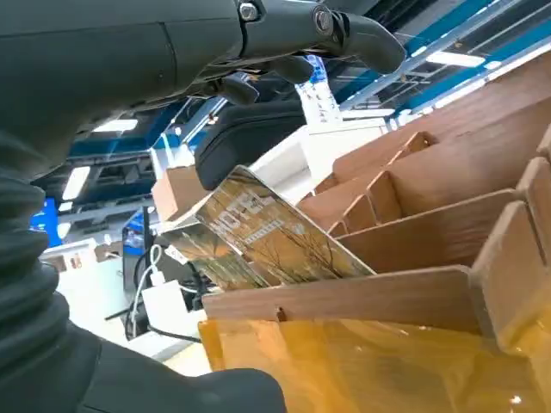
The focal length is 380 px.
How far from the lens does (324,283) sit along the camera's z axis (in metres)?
0.142

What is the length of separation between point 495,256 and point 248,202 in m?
0.076

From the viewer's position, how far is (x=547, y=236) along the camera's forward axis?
0.356 ft

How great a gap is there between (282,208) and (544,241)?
81mm

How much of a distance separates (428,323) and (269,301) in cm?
8.5

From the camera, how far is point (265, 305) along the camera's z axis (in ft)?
0.592

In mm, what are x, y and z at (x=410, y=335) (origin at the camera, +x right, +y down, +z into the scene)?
(41, 39, 111)

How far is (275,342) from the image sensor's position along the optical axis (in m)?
0.176

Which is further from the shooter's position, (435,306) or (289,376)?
(289,376)

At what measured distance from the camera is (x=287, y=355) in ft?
0.556

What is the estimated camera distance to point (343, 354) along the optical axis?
0.452ft

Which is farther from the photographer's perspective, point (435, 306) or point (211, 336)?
point (211, 336)

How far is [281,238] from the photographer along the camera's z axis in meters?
0.137

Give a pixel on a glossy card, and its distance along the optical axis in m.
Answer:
[269,233], 0.139 m

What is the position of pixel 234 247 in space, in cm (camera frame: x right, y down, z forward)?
(-1.8, 1.8, 16.5)

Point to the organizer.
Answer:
(453,233)

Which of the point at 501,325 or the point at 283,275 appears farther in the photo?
the point at 283,275

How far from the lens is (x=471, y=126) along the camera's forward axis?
0.222 metres
